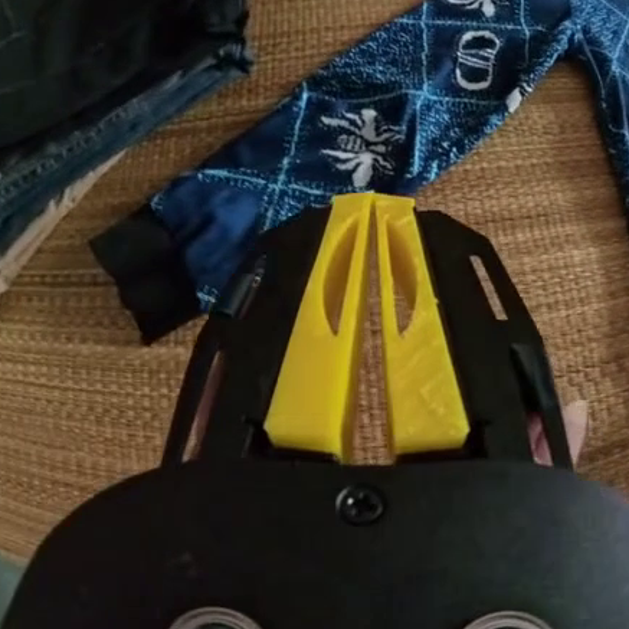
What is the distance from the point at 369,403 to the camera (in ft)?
0.927

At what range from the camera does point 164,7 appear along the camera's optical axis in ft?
0.725

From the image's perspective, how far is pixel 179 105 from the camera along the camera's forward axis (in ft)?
1.088

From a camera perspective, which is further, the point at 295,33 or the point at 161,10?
the point at 295,33

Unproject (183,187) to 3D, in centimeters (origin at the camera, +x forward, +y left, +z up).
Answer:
(30.7, 10.7, 9.6)

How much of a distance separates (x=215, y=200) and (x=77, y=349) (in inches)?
7.24

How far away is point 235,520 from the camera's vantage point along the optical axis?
2.24 inches

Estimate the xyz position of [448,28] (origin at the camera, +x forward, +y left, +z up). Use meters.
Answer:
(0.315, -0.130, 0.279)

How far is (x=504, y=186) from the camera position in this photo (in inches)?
11.90

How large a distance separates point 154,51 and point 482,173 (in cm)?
28.2

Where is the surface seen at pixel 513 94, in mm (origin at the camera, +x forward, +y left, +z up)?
(291, -177, 189)

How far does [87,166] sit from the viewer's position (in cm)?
32.8

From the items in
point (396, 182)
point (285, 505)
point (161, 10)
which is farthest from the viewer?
point (396, 182)

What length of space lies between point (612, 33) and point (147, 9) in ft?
1.581

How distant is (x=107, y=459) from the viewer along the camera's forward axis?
0.323 metres

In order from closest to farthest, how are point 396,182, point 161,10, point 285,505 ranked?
1. point 285,505
2. point 161,10
3. point 396,182

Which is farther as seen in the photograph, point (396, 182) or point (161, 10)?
point (396, 182)

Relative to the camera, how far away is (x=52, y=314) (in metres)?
0.343

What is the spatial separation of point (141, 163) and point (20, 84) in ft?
0.441

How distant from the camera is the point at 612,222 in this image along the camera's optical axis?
11.37 inches

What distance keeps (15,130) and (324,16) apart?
314mm

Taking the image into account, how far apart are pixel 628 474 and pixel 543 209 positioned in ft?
0.801

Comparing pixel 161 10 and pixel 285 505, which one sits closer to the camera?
pixel 285 505
